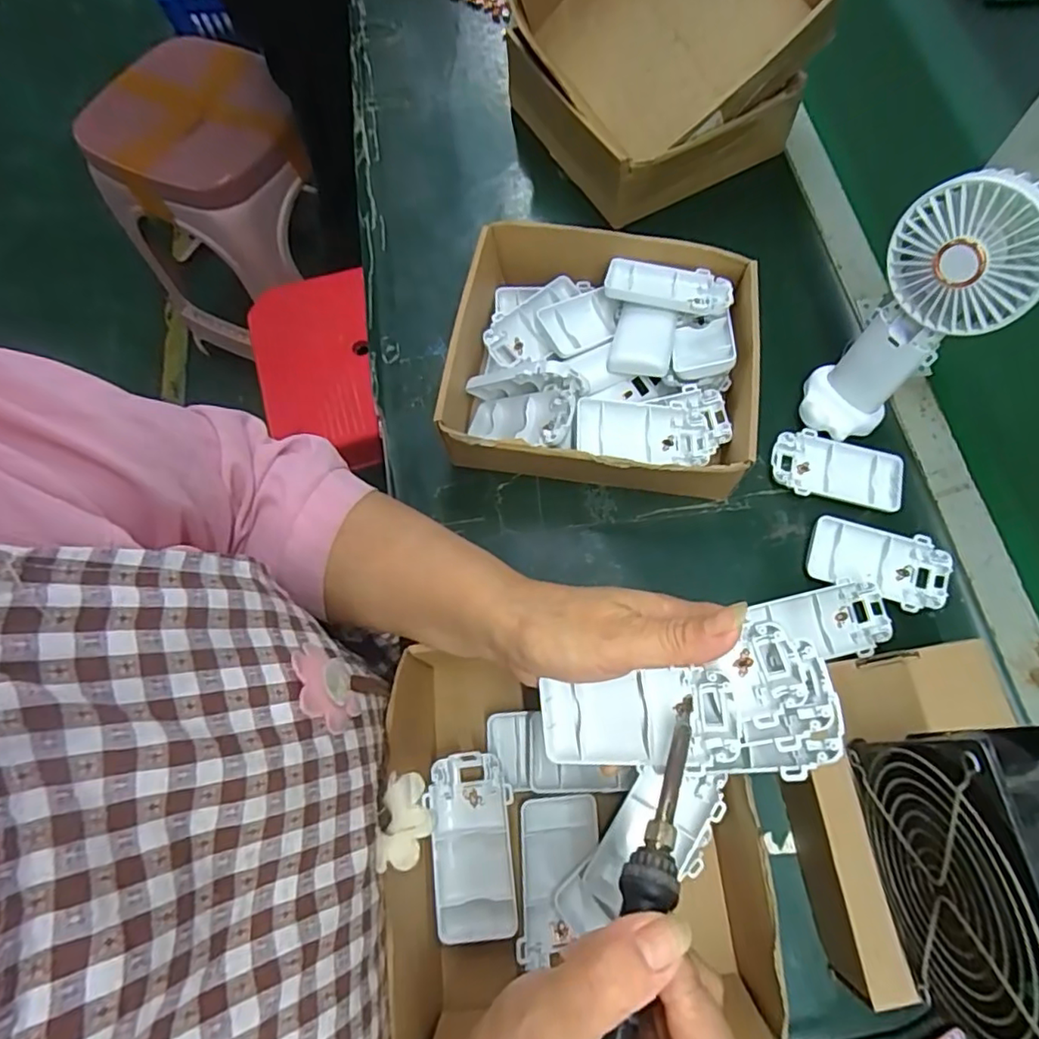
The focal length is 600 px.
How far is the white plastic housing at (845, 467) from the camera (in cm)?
44.7
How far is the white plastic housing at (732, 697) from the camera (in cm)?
28.3
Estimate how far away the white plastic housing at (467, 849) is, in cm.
34.5
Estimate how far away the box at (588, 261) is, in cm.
44.4
